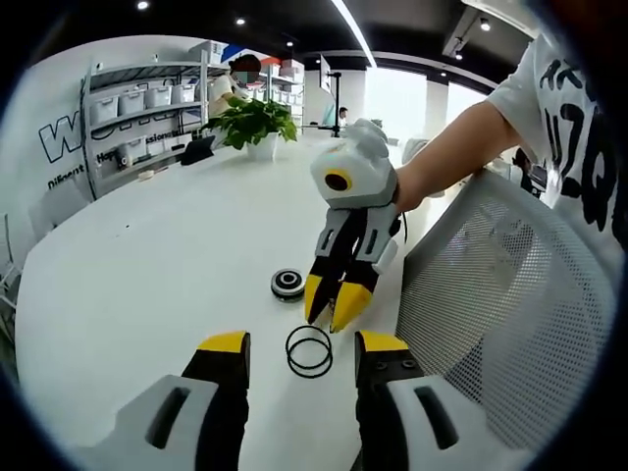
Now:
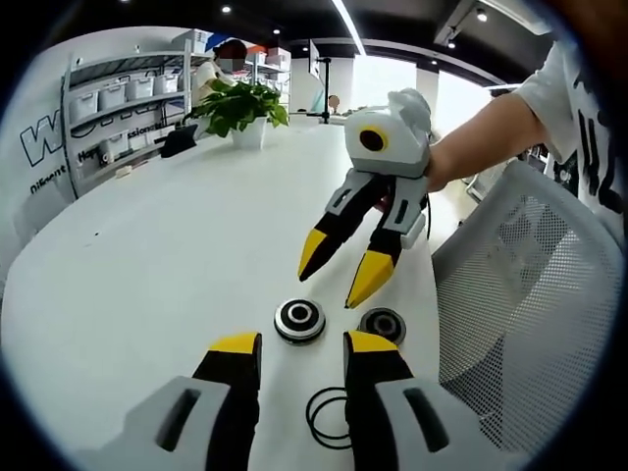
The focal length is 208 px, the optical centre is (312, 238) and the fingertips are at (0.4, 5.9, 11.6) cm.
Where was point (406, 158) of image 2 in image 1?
[371, 190]
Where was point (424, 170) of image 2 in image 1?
[392, 195]
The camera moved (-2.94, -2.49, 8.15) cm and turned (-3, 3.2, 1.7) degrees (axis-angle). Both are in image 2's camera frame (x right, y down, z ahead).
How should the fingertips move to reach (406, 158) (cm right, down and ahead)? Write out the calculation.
Same point in image 1: (371, 190)
Lens distortion: too large to triangulate
Depth ≈ 16.0 cm
Right of the camera ≈ 8.3 cm
Down from the camera ≈ -7.1 cm
From the fingertips = (right, down, depth) - fingertips = (8.3, -7.1, 16.0) - (0.4, 5.9, 11.6) = (7.9, -13.0, 4.4) cm
Is that point where the fingertips would close? no
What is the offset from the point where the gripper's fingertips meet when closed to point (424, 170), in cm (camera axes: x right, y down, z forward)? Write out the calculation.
Same point in image 1: (392, 195)
Lens distortion: too large to triangulate
Depth ≈ 18.1 cm
Right of the camera ≈ 11.4 cm
Down from the camera ≈ -6.9 cm
From the fingertips = (right, down, depth) - fingertips = (11.4, -6.9, 18.1) - (0.4, 5.9, 11.6) = (11.0, -12.8, 6.5) cm
Is that point where the fingertips would close? no
